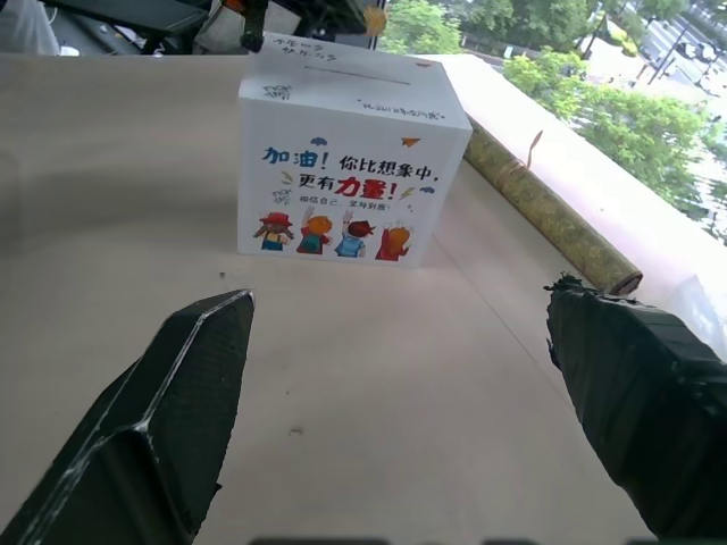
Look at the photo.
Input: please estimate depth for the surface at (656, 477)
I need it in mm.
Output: Estimated at 68 mm.
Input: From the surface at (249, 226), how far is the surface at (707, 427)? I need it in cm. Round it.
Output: Best guess: 36 cm.
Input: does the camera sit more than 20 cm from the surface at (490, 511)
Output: yes
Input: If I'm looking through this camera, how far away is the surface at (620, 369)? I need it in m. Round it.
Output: 0.07 m from the camera.
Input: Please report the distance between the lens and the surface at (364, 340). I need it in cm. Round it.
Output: 35 cm, roughly.
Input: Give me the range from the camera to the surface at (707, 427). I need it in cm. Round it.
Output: 6 cm or so.
